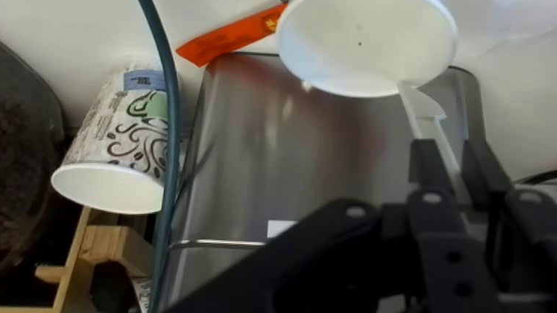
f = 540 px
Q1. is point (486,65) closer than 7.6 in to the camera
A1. Nope.

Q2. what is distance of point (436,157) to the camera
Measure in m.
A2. About 0.149 m.

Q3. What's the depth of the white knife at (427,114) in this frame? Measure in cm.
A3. About 16.9 cm.

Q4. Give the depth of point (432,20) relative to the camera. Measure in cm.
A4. About 22.7 cm.

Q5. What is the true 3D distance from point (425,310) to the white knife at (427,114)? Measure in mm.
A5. About 93 mm.

